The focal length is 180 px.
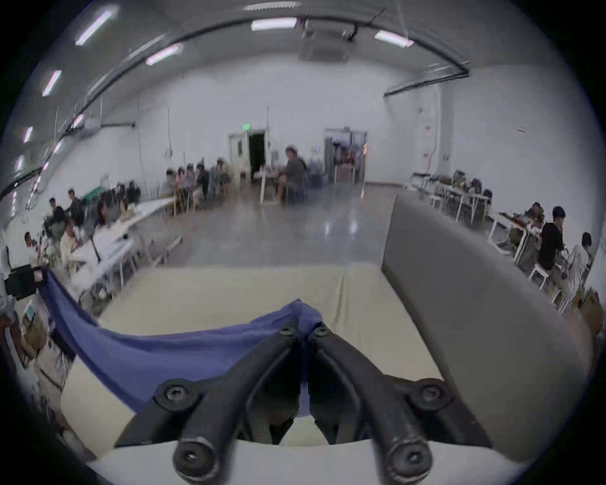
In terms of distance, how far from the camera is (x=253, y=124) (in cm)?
532.0

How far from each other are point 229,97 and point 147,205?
5233mm

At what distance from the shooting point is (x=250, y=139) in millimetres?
5594

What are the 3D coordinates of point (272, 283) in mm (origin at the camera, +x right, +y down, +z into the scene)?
(-184, 245, 1065)

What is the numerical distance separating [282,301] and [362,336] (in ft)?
1.495

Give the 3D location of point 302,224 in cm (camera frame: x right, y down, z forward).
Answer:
(-0.4, -31.7, 318.5)

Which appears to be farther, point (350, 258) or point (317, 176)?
point (317, 176)

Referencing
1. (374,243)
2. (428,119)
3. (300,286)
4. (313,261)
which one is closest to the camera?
(300,286)

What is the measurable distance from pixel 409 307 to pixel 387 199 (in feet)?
15.518

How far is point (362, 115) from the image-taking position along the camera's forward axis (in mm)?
5323

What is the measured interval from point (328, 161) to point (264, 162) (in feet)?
7.672

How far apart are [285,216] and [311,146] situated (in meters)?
3.781

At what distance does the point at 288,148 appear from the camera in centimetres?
364.4

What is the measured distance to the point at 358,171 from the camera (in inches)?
251.55

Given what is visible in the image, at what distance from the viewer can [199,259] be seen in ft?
7.123

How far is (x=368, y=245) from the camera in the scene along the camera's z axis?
2.502 m

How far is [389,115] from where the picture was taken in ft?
17.228

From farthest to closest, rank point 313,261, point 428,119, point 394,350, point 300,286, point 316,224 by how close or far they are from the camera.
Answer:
point 428,119 > point 316,224 > point 313,261 > point 300,286 > point 394,350

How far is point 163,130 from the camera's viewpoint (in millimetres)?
4796

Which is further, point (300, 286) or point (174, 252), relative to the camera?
point (174, 252)

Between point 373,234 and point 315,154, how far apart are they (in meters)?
4.461

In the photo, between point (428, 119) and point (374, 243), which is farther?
point (428, 119)

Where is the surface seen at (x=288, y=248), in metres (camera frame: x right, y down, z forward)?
(-0.193, 0.076, 2.456)
